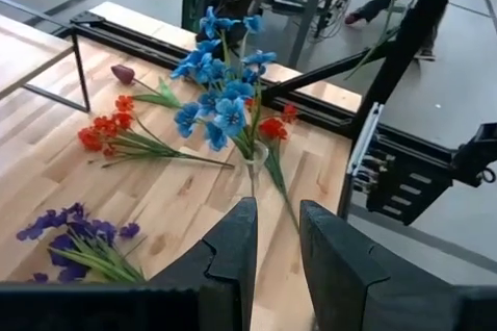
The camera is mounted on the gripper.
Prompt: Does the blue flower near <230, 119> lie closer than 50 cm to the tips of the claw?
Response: Yes.

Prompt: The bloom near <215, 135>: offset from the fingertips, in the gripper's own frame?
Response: Left: 4.7 cm / down: 3.9 cm / forward: 22.7 cm.

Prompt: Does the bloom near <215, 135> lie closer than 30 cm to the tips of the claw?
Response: Yes.

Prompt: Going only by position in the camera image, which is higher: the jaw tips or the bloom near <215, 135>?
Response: The bloom near <215, 135>.

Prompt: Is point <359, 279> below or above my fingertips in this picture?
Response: Below.

